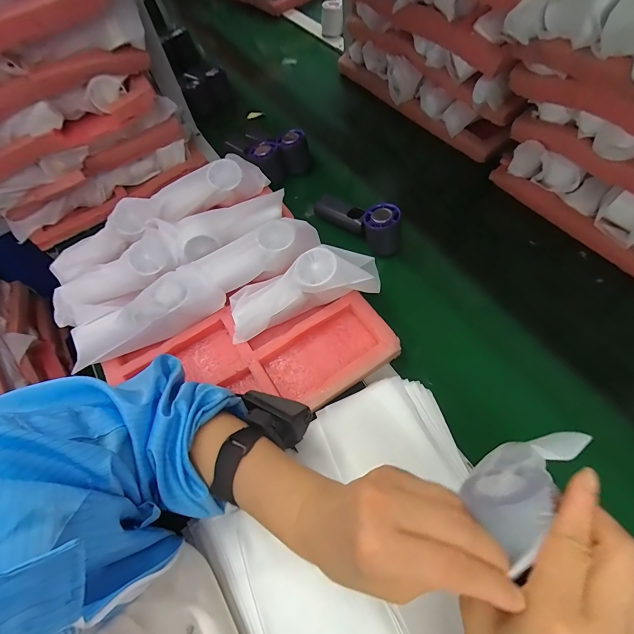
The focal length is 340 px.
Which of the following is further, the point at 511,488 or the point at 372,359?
the point at 372,359

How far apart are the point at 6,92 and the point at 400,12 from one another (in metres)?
0.631

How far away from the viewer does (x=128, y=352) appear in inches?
17.47

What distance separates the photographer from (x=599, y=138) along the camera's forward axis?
444mm

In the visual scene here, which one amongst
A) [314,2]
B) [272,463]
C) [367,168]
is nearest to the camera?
[272,463]

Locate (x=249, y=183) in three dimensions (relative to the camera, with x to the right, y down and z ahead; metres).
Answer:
(-0.108, -0.214, 0.545)

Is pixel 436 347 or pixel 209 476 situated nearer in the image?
pixel 209 476

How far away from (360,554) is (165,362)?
27.2 cm

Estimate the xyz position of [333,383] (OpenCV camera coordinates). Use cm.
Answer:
(2.0, 7.8, 40.0)

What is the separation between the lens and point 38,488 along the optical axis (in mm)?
193

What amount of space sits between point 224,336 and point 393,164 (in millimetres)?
524

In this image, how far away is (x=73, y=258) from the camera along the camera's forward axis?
0.498 m

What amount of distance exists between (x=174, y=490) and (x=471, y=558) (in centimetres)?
24.1

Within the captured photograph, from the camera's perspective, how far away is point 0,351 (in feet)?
2.088

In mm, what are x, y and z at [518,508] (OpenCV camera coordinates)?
(118, 112, 199)

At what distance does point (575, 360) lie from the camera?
64.8cm

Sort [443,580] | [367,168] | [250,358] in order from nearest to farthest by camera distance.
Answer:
1. [443,580]
2. [250,358]
3. [367,168]

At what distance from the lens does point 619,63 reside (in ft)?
1.189

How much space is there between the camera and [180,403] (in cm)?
31.0

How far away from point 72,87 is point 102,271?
11.85 inches

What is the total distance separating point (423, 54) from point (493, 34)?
0.161 m

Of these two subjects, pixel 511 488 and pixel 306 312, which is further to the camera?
pixel 306 312

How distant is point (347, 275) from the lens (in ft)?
1.339
